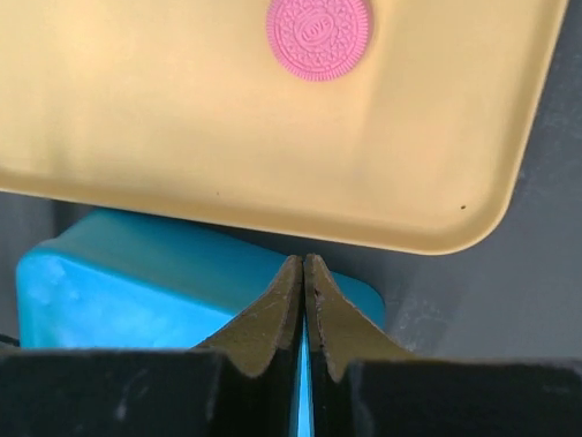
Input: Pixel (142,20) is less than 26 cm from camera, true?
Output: yes
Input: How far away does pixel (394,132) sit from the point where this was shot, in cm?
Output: 20.4 cm
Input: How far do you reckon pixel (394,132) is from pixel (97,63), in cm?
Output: 14.7 cm
